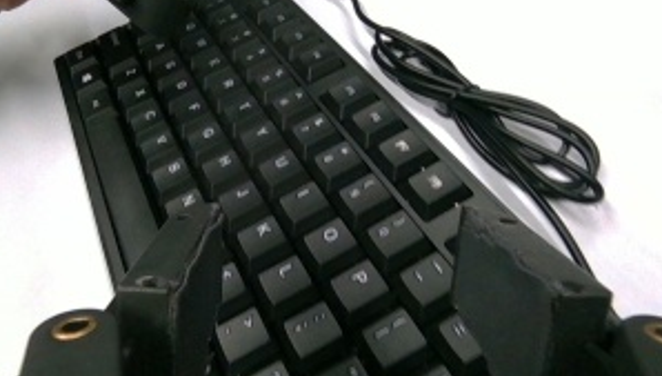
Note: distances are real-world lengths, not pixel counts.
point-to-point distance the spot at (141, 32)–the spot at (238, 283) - 172mm.
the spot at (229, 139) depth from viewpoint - 202mm.
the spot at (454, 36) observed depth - 247mm.
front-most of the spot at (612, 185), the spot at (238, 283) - The spot at (238, 283).
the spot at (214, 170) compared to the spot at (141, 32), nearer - The spot at (214, 170).
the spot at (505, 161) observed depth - 187mm.
